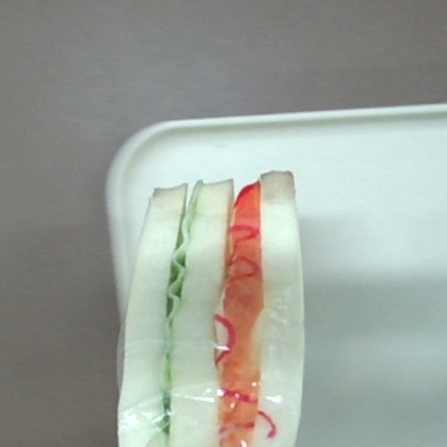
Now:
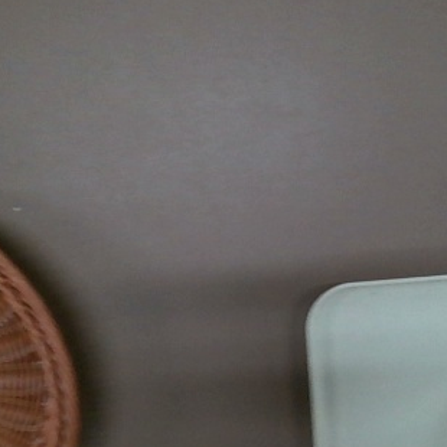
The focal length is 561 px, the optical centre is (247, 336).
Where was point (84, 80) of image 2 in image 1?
out of view
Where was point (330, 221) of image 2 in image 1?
[145, 26]
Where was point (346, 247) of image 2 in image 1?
[172, 71]
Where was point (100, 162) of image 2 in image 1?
out of view
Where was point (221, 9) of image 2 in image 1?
out of view
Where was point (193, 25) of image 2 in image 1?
out of view
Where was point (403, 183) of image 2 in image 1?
out of view
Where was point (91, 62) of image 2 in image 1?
out of view
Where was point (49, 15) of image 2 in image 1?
out of view
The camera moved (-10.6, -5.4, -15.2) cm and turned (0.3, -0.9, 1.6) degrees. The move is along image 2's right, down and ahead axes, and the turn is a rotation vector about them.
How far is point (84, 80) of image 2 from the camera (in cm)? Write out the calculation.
In image 1: out of view, so can't triangulate
Depth ≈ 38.7 cm
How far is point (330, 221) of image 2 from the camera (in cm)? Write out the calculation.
In image 1: (145, 26)
Lens distortion: small
With the camera's turn undone = (145, 26) rotated by (-0.3, 0.9, -1.6) degrees = (146, 34)
Shift in y = 34 - 221 = -187 px
Pixels from centre = 34 - 336 = -302 px
Depth = (focal length * move down - pixels from centre * move ahead) / shift = (561 * (-5.4) - (-302) * (-15.2)) / (-187) = (-3029.4 - 4590.4) / (-187) = -7619.8 / (-187) = 40.7 cm
